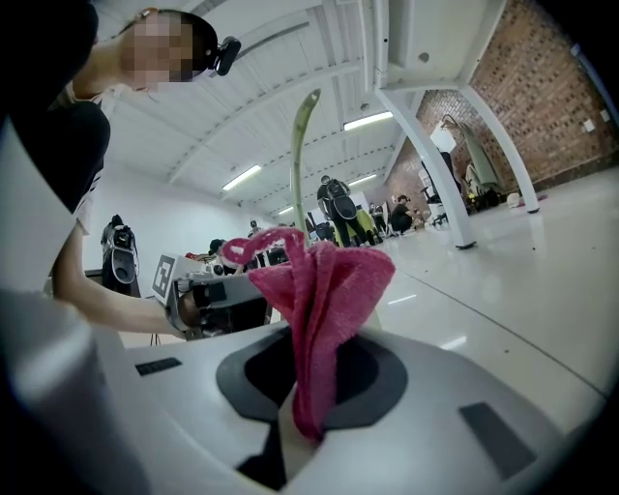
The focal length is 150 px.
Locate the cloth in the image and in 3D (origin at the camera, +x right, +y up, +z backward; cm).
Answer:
(324, 289), at (0.6, -2.0, -6.8)

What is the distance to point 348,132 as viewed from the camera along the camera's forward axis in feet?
10.120

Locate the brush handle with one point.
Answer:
[300, 156]

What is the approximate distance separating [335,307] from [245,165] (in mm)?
4320

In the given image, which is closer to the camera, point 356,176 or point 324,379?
point 324,379

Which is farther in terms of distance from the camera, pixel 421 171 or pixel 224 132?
pixel 421 171

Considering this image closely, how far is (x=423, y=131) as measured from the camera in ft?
1.144

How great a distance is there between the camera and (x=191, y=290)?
0.456ft

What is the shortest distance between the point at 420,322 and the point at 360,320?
0.158m

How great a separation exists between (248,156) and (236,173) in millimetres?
718

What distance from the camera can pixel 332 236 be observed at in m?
4.783

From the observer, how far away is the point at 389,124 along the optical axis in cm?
299.5

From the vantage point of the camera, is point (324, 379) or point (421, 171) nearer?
point (324, 379)

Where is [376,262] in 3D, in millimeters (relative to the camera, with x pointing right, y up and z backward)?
(33, -7, -71)

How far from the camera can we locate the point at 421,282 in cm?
27.1

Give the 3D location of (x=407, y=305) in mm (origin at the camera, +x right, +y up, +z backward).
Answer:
(160, -98, -211)

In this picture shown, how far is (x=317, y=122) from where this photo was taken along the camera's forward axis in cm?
265.9

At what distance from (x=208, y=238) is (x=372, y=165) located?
6242 mm

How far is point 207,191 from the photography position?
11.872ft
